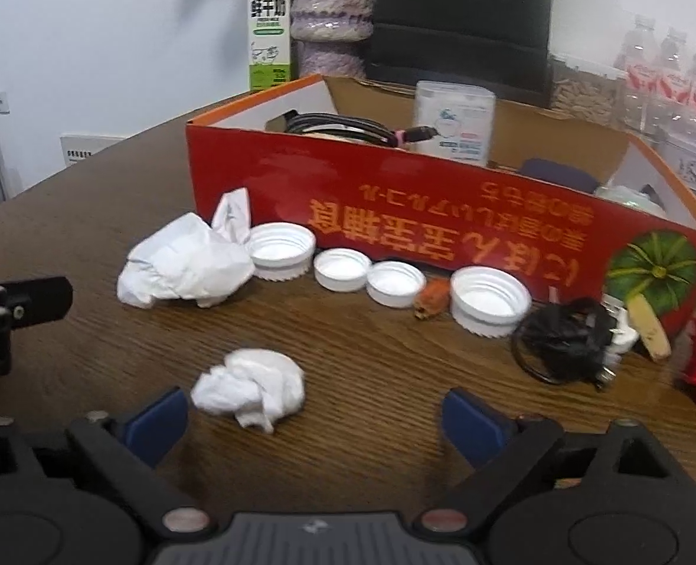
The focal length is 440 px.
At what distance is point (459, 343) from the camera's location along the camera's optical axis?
211mm

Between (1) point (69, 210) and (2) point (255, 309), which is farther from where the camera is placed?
(1) point (69, 210)

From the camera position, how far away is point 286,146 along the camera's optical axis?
0.771ft

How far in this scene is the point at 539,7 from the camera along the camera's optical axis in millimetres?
470

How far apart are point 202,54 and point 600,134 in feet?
2.602

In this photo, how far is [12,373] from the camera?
0.171 metres

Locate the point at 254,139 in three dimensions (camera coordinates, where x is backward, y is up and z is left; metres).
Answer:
(-0.239, 0.082, 0.053)

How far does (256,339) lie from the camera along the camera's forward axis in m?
0.207

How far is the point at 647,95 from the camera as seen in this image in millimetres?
494

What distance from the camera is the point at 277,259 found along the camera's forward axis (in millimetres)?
236

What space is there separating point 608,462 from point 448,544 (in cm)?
3.9

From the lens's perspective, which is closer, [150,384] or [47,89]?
[150,384]

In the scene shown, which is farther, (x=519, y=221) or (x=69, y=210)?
(x=69, y=210)

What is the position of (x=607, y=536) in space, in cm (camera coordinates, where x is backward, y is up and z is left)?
(-4.7, -3.6, -3.8)

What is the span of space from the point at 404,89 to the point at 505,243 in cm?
25.8

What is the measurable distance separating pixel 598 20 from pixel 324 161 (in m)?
0.622

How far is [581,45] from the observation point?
0.561 m
